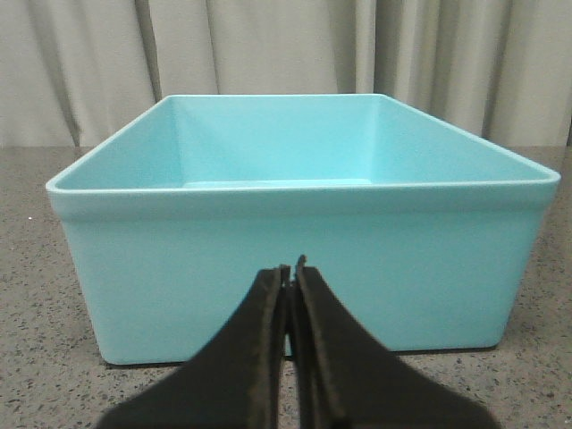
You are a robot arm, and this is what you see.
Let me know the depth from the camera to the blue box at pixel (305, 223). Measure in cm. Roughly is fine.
Approx. 20 cm
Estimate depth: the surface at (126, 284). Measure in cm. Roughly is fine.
Approx. 21 cm
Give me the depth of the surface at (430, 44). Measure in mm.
Approx. 681 mm
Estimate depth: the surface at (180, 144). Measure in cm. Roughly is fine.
Approx. 48 cm
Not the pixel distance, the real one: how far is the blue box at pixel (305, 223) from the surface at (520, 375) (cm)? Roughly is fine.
Approx. 14 cm
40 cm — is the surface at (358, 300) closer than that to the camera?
Yes
